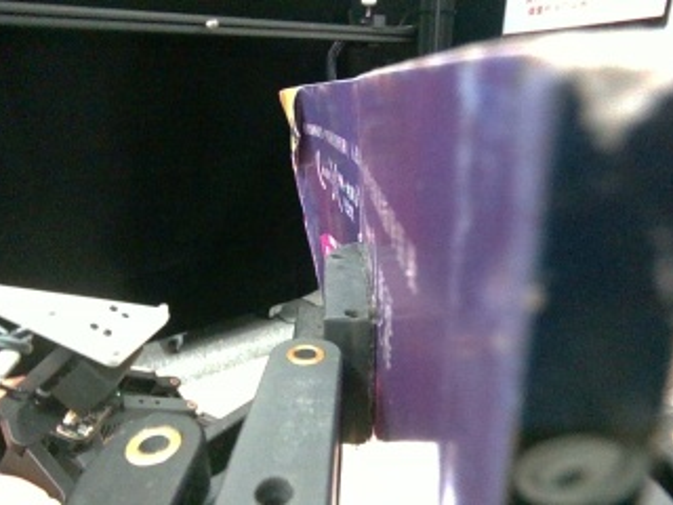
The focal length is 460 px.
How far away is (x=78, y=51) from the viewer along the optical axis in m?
1.060

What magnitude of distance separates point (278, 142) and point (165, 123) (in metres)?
0.353

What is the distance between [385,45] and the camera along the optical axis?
1487mm

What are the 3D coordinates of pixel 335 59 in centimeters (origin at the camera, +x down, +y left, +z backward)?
(-60.5, 0.3, -143.3)

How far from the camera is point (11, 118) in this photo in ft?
3.406

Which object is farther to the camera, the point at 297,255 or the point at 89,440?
the point at 297,255

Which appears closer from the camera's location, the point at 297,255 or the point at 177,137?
the point at 177,137

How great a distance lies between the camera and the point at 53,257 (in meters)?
1.198

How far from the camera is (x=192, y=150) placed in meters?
1.304

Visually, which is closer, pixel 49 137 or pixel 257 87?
pixel 49 137

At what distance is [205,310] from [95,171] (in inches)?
22.21

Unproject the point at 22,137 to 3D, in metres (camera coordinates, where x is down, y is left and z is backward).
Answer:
(-0.268, 0.734, -1.063)

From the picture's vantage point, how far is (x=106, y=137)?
1.163 meters

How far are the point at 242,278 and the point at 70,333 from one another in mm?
1350

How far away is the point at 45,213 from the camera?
3.763 feet

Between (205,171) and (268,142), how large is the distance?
21.8 cm

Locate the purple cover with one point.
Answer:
(442, 211)

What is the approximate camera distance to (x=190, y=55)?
3.947 ft
